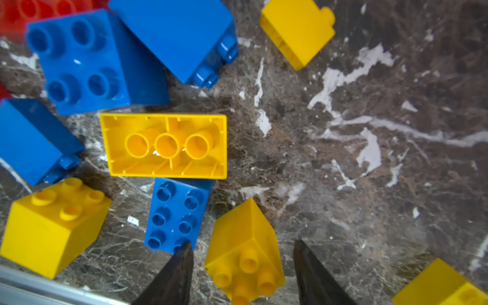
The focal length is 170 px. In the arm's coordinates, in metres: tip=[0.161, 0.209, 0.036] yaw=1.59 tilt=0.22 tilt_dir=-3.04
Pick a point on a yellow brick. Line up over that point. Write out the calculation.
Yellow brick: at (244, 232)
Going straight down, the gripper lands at: (242, 250)
Error right in the picture ≈ 0.001 m
Error up in the picture ≈ 0.012 m
Picture right, in the arm's axes = (cos(yaw), sin(yaw)) = (cos(1.59), sin(1.59)) = (-0.019, 1.000)
Picture up, in the arm's axes = (-sin(yaw), cos(yaw)) = (-1.000, -0.019)
Move = error right · picture right + error up · picture up = 0.001 · (-0.019, 1.000) + 0.012 · (-1.000, -0.019) = (-0.012, 0.001) m
New position = tip + move = (0.161, 0.209) + (-0.012, 0.001) = (0.149, 0.210) m
Distance to move = √((-0.012)² + 0.001²) = 0.012 m
Lined up before moving (within 0.02 m)? 0.012 < 0.02, so yes
